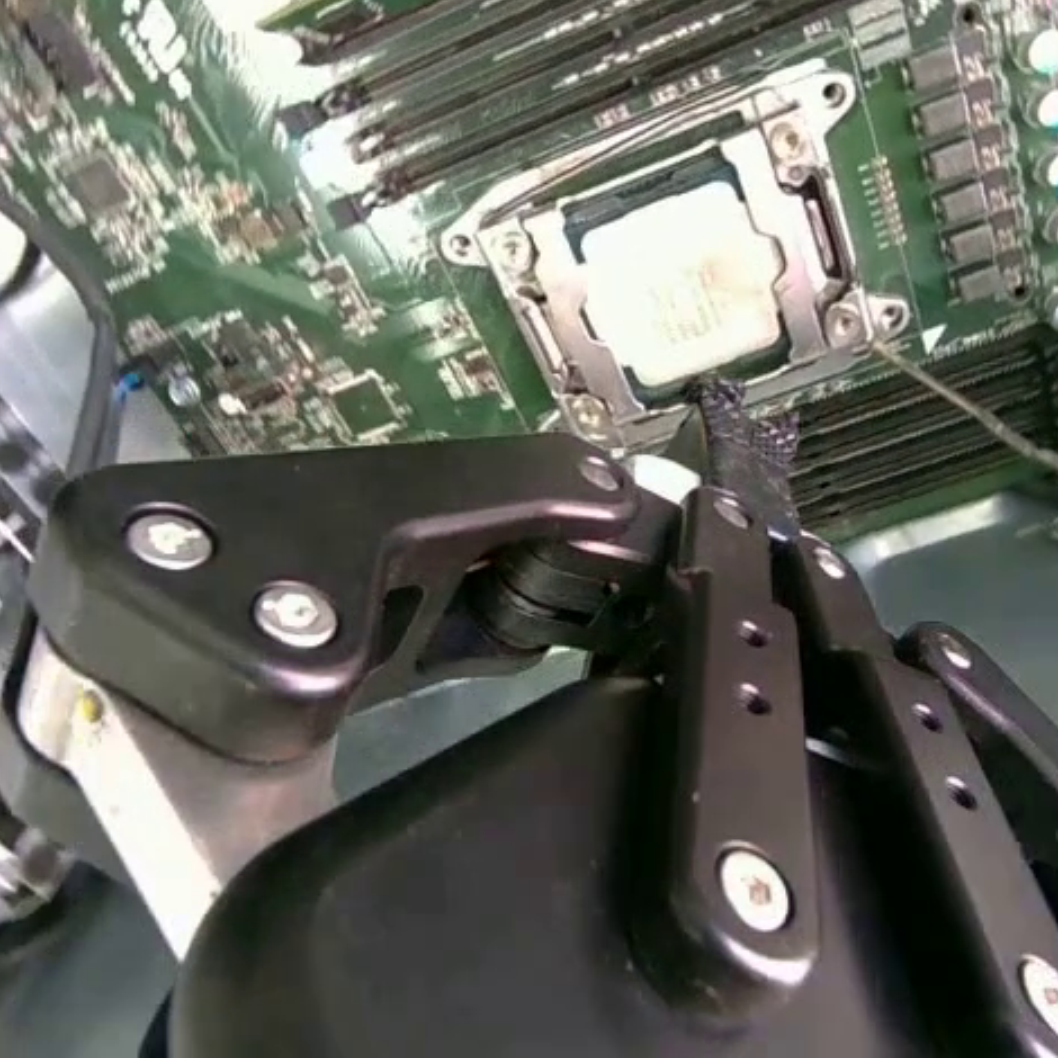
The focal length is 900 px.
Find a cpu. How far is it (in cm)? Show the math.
Position in the image: (674, 284)
Edges: (591, 322), (776, 250)
Span in pixels = √((776 − 591)² + (322 − 250)²) = 199 px
Actual span ≈ 4.8 cm
Depth = focal length × actual span ÷ span in pixels = 900 × 4.8 ÷ 199 = 21.7 cm
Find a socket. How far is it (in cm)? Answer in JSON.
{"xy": [523, 293], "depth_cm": 22.0}
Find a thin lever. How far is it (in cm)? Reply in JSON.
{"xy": [978, 406], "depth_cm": 23.9}
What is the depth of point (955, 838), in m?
0.075
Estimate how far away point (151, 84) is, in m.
0.199
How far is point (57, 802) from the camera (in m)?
0.079
